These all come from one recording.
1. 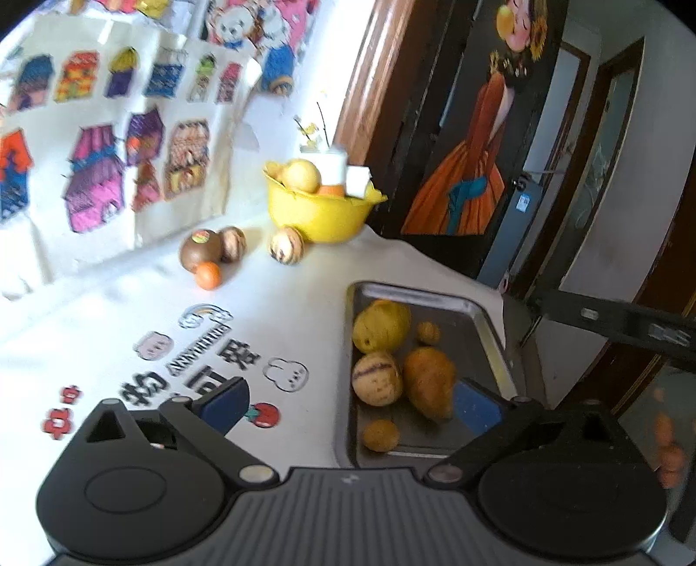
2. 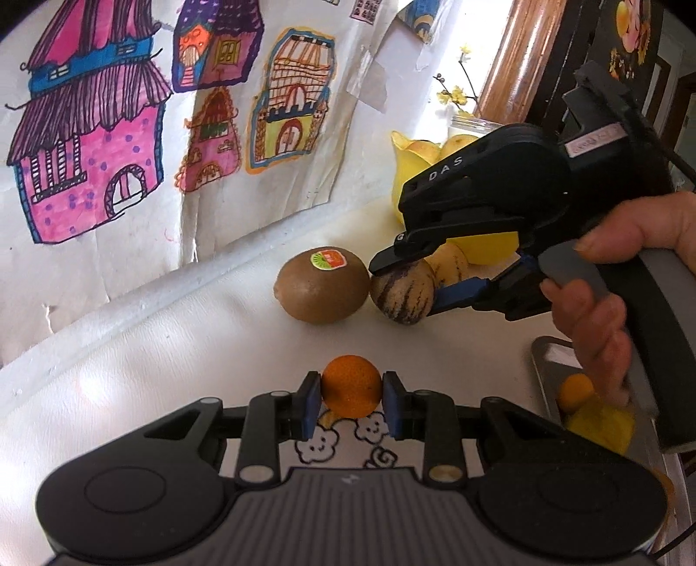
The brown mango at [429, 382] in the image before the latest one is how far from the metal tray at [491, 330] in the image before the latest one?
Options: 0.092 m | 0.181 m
0.181 m

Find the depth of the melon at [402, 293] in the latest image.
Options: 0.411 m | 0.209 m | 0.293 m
0.209 m

